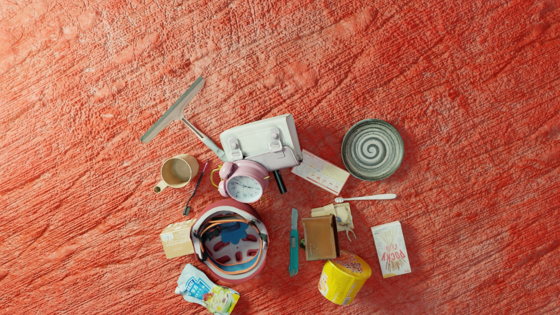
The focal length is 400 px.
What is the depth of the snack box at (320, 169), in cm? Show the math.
Edge pixels: (293, 167), (340, 191)
Real size ≈ 15.4 cm
Size in pixels = sqrt((340 - 293)^2 + (191 - 167)^2) = 53 px
Distance from the camera = focal length * real size / size in pixels = 400 * 15.4 / 53 = 116.2 cm
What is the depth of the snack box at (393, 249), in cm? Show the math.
Edge pixels: (385, 223), (397, 275)
Real size ≈ 15.6 cm
Size in pixels = sqrt((397 - 385)^2 + (275 - 223)^2) = 53 px
Distance from the camera = focal length * real size / size in pixels = 400 * 15.6 / 53 = 117.7 cm
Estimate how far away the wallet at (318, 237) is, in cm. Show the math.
Edge pixels: (319, 216), (324, 259)
Real size ≈ 12.3 cm
Size in pixels = sqrt((324 - 319)^2 + (259 - 216)^2) = 43 px
Distance from the camera = focal length * real size / size in pixels = 400 * 12.3 / 43 = 114.4 cm
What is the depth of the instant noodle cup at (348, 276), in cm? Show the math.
Edge pixels: (358, 255), (327, 299)
Real size ≈ 15.3 cm
Size in pixels = sqrt((358 - 327)^2 + (299 - 255)^2) = 54 px
Distance from the camera = focal length * real size / size in pixels = 400 * 15.3 / 54 = 113.3 cm
